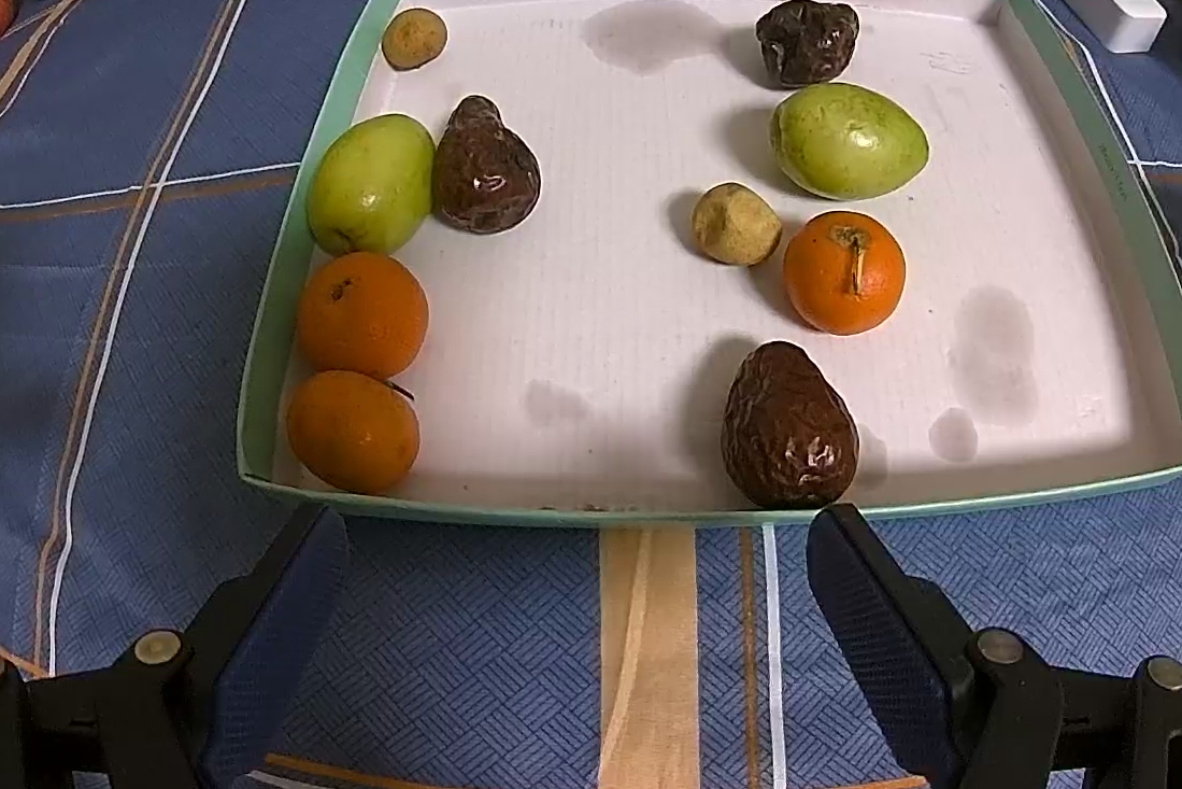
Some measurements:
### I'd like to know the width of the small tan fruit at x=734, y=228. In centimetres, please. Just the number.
2.6

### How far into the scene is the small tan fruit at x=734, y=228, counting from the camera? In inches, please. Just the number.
7.2

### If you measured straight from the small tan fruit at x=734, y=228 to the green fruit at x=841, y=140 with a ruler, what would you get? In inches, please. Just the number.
1.8

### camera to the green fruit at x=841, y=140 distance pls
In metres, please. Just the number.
0.180

